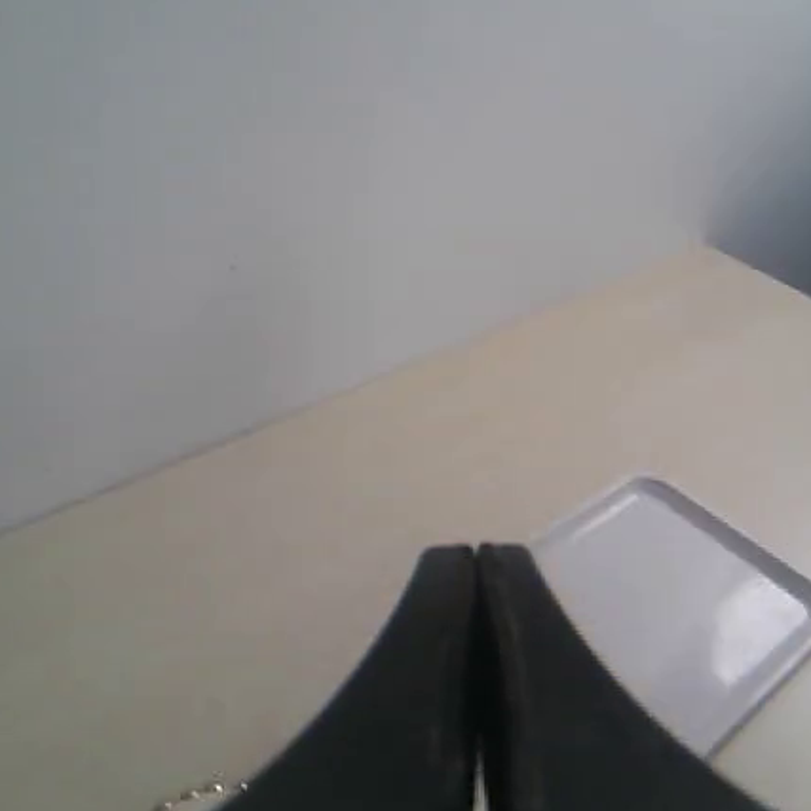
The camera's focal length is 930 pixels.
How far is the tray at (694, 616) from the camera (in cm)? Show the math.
True size ≈ 19.3 cm
Edges: (588, 505), (775, 689)
Size in pixels = sqrt((775 - 588)^2 + (689 - 505)^2) = 262 px
Distance = focal length * true size / size in pixels = 930 * 19.3 / 262 = 68.5 cm
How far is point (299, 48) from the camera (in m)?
0.638
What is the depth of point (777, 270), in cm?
134.3
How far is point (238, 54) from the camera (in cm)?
61.1
